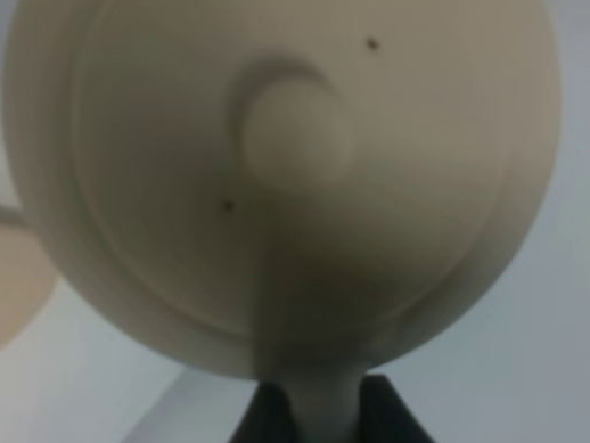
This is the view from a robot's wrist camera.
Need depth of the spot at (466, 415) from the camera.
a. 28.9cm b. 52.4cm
b.
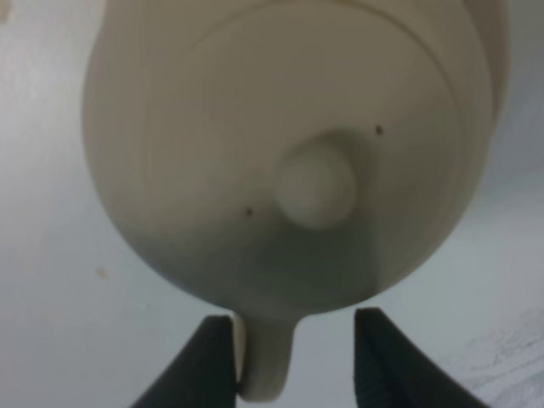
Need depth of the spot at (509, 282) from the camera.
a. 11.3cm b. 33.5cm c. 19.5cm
c.
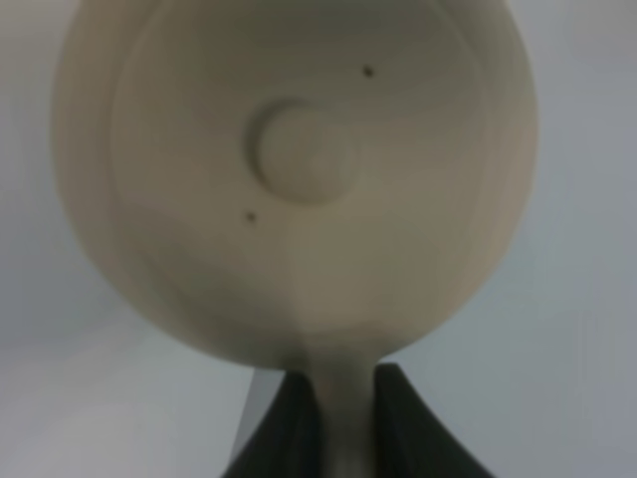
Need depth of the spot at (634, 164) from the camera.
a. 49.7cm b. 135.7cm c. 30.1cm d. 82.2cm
c.
